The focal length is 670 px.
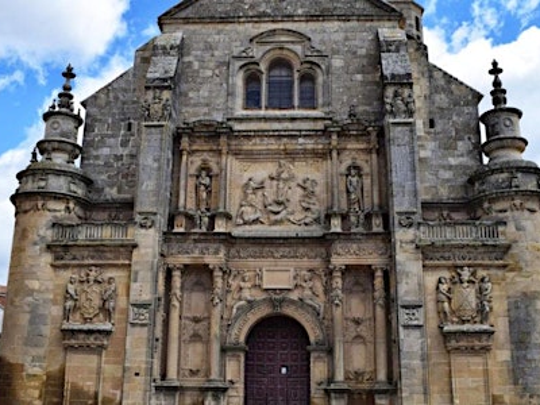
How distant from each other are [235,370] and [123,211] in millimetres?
5756

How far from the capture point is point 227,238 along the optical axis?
61.2 feet

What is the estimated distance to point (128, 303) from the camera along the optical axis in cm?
1763

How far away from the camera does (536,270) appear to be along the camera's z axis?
1742 centimetres

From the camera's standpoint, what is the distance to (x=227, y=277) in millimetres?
18634

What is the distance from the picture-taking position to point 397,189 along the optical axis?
1819 centimetres

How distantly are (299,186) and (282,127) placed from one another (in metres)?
1.90

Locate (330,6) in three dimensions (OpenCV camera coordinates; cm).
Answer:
(194, -633, 2170)

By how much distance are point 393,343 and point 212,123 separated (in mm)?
8137

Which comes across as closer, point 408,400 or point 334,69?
point 408,400

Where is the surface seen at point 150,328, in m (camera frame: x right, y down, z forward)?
(-3.06, 3.24, 17.37)

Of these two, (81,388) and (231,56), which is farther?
(231,56)

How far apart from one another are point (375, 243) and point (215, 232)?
4402mm

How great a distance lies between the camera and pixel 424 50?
2118 cm

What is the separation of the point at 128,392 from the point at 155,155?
637 centimetres

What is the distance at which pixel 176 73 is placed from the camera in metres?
20.3

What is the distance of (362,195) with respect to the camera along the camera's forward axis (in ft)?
63.3

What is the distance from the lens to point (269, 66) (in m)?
21.3

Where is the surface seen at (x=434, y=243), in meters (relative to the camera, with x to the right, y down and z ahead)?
(4.30, 1.08, 17.61)

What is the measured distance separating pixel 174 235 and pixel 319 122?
548cm
